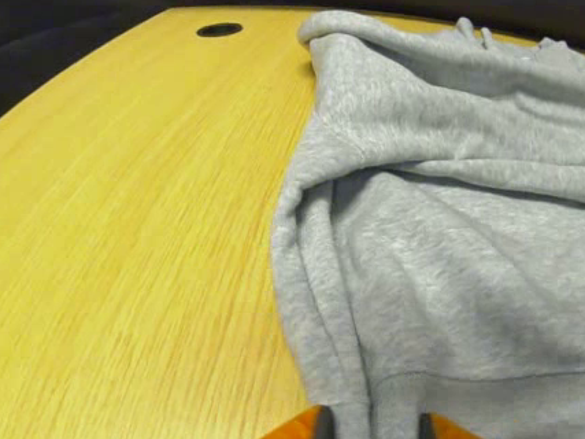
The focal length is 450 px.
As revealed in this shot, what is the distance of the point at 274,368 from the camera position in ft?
0.526

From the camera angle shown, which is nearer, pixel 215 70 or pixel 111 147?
pixel 111 147

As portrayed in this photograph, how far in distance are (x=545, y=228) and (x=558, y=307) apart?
0.206 ft

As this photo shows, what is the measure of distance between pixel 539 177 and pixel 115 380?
9.47 inches

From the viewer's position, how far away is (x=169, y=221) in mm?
226

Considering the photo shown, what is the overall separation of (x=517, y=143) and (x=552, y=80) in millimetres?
88

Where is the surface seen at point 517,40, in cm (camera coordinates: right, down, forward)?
(26.7, -26.3, 45.6)

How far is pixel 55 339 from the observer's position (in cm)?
17.4

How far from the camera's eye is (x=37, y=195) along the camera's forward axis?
25.2 cm

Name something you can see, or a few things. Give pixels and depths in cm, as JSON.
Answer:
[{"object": "yellow worktop", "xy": [54, 291], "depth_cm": 19.4}, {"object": "grey sweatshirt", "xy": [547, 262], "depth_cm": 18.2}]

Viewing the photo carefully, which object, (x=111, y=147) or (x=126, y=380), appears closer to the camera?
(x=126, y=380)

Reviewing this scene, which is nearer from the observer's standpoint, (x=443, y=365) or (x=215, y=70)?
(x=443, y=365)

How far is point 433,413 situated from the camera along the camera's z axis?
0.421 ft

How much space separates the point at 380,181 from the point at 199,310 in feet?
0.377

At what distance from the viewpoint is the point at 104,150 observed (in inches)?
11.15

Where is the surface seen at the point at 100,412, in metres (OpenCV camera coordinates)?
(-0.081, 0.083, 0.148)

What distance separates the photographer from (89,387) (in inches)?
6.14

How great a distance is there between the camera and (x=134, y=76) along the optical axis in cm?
38.0
